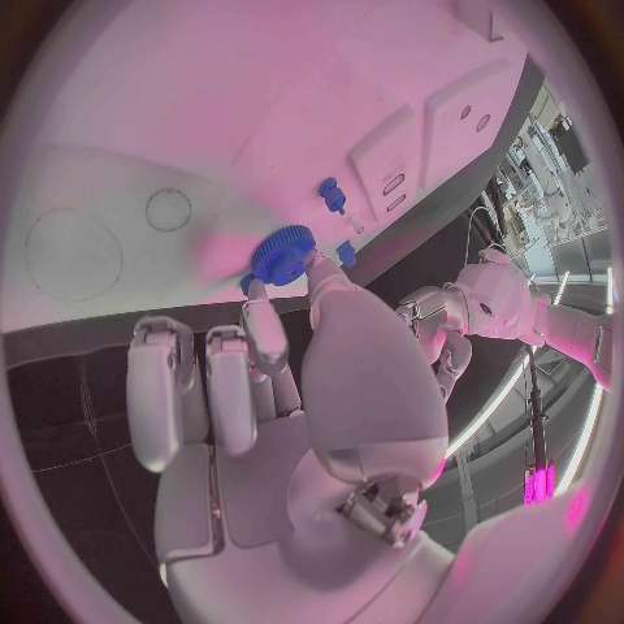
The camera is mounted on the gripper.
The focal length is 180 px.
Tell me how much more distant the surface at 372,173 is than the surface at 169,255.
Approx. 2.4 centimeters
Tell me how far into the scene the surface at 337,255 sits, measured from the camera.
Approx. 23.7 centimeters
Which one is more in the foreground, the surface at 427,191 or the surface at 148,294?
The surface at 148,294
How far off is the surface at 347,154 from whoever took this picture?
Approx. 9.3 centimeters
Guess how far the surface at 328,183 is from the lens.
Approx. 10.7 centimeters
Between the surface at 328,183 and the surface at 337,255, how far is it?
Approx. 13.3 centimeters
